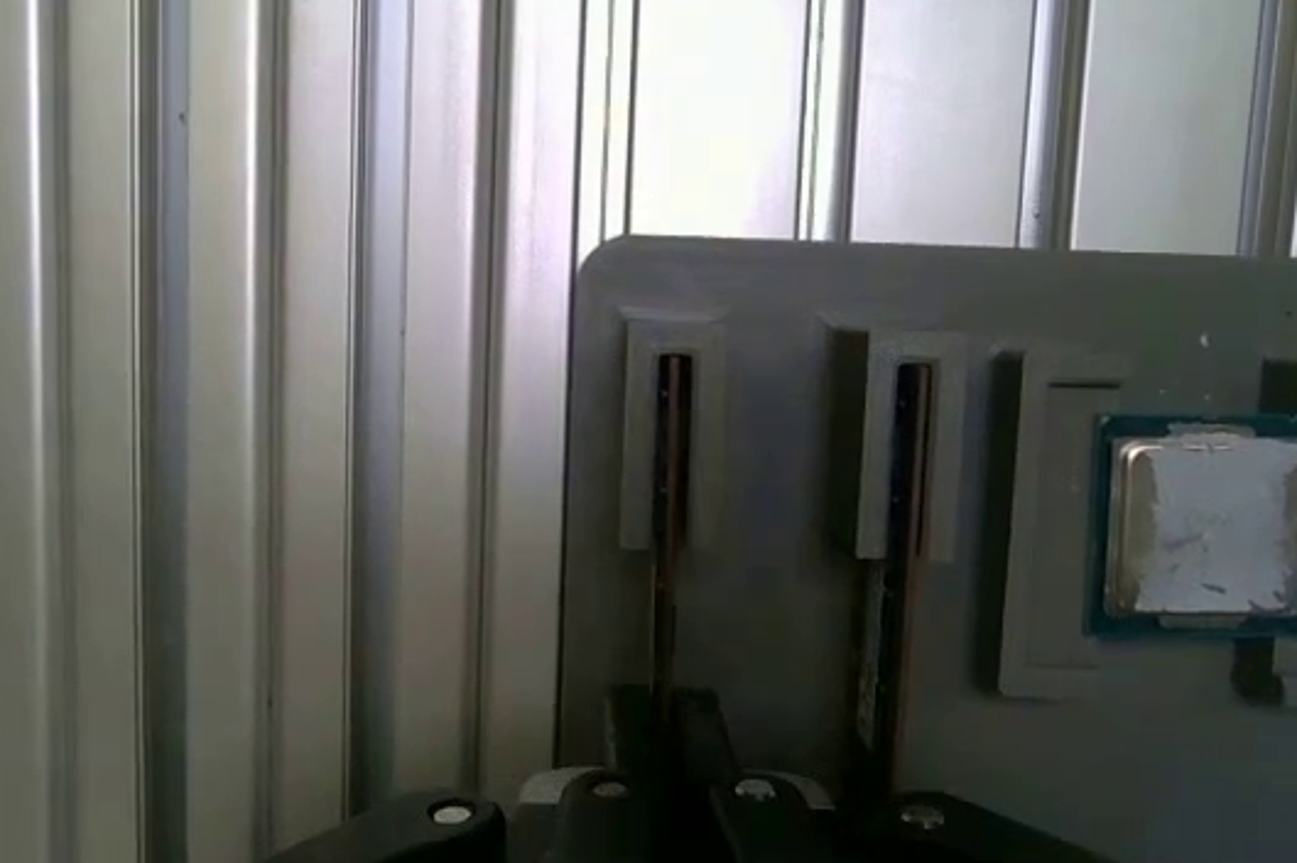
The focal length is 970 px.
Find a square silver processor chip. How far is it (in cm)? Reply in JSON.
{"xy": [1209, 501], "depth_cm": 15.3}
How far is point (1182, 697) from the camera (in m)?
0.17
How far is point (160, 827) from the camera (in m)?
0.18
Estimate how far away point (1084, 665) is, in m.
0.16
